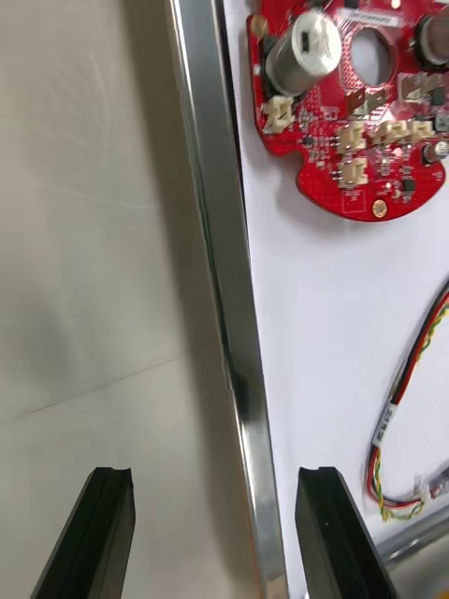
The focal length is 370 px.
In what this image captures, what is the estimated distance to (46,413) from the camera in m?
0.125

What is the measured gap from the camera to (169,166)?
0.388 feet

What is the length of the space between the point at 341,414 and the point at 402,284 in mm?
68

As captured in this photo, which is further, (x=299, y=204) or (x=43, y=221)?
(x=299, y=204)

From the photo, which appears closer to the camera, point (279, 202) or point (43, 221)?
point (43, 221)

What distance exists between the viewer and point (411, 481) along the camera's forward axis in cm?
21.6

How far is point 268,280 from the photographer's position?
0.469 feet

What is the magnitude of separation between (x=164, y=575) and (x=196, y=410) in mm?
85

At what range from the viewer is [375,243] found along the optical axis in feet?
0.516

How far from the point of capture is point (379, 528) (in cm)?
21.8

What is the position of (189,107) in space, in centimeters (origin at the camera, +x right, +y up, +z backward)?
(-0.8, 5.4, -10.4)

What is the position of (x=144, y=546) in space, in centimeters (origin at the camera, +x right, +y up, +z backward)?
(-3.1, -10.6, -15.6)

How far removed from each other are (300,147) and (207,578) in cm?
19.7

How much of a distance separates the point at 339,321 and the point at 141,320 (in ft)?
0.283

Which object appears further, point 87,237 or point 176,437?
point 176,437

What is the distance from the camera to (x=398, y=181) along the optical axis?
0.457 ft

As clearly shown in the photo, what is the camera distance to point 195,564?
0.562 ft

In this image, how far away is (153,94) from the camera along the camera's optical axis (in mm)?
111

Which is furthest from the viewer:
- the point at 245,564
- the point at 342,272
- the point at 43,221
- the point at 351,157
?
the point at 245,564

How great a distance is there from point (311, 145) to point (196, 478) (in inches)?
5.47

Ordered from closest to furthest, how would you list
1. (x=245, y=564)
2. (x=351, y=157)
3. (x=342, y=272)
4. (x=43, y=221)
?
(x=43, y=221) → (x=351, y=157) → (x=342, y=272) → (x=245, y=564)

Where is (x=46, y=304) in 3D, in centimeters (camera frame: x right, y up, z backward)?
(-5.4, -0.2, -11.6)

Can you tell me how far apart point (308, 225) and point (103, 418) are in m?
0.106
